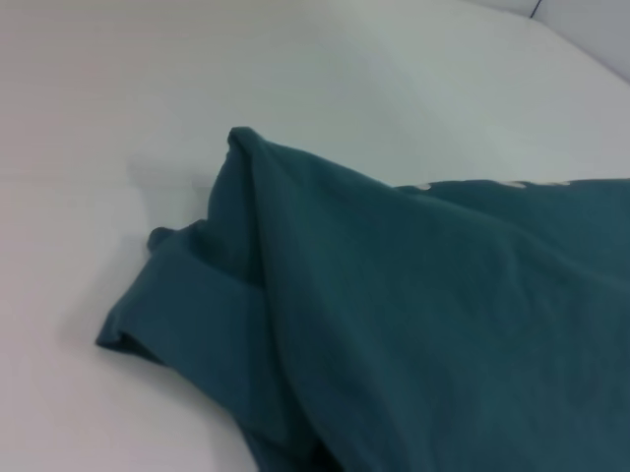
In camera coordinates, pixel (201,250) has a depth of 295 mm.
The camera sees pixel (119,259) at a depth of 283 mm.
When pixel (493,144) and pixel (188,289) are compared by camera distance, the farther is pixel (493,144).
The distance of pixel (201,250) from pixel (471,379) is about 143 mm.
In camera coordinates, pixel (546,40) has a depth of 993 mm.
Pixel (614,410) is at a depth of 311 mm.
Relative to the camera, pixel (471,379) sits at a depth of 282 mm.
